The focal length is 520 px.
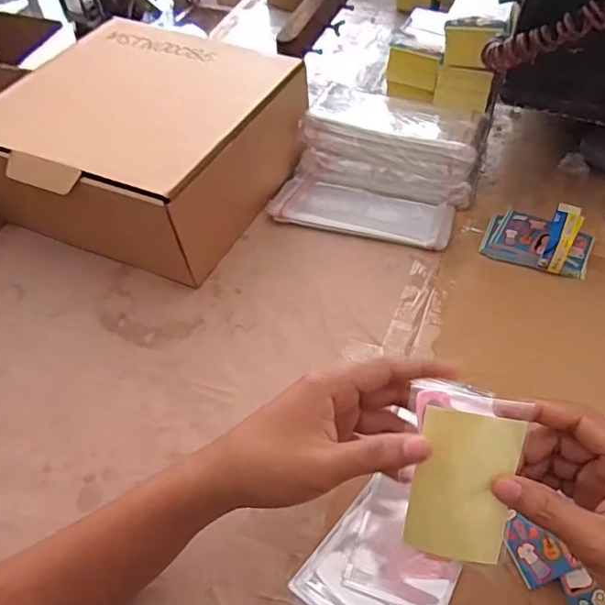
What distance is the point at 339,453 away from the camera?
282 millimetres

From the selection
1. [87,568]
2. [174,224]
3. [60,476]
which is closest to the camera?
[87,568]

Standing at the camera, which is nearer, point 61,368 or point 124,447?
point 124,447

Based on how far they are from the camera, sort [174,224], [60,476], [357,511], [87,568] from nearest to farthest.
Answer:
1. [87,568]
2. [357,511]
3. [60,476]
4. [174,224]

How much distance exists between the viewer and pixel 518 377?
453mm

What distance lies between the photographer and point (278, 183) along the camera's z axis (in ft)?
2.046

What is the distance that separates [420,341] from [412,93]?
1.028 feet

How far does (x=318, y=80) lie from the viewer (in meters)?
0.813

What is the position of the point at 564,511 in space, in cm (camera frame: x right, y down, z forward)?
(14.3, 11.4, 25.9)

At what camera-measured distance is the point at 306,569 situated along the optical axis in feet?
1.122

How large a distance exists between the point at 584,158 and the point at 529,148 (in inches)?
2.86

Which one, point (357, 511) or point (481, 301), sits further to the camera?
point (481, 301)

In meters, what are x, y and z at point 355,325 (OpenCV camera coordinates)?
(0.050, 0.024, 0.486)

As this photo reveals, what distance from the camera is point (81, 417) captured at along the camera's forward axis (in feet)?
1.475

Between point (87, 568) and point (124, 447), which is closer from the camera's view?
point (87, 568)

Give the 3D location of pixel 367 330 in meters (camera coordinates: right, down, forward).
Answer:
(0.061, 0.028, 0.482)

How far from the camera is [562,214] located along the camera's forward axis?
0.528 m

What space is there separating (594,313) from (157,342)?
416mm

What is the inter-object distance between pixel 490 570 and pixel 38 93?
0.611 meters

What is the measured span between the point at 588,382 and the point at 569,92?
0.266 m

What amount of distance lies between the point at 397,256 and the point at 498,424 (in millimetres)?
277

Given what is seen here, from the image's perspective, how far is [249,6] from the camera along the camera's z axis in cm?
99.1

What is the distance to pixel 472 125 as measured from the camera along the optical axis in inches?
22.53
